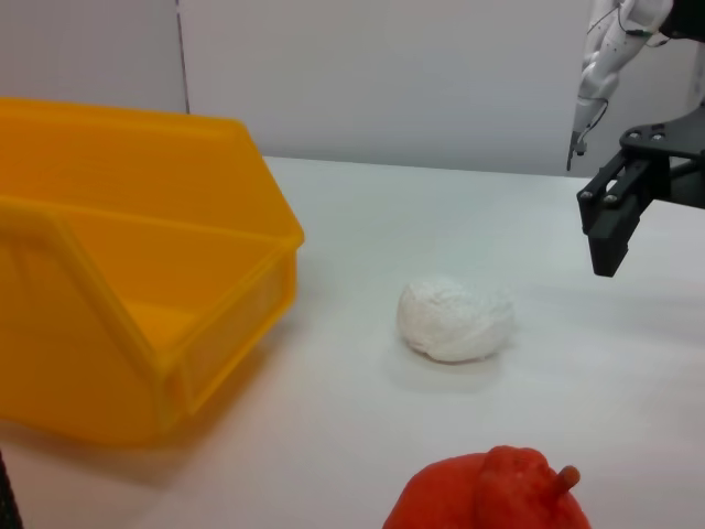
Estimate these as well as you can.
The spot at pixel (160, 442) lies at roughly 30.4 cm from the camera.
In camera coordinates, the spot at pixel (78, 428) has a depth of 29.3 cm.
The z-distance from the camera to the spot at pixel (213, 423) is 31.5 cm.
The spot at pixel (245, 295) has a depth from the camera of 31.4 cm.
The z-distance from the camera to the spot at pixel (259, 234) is 36.2 cm.
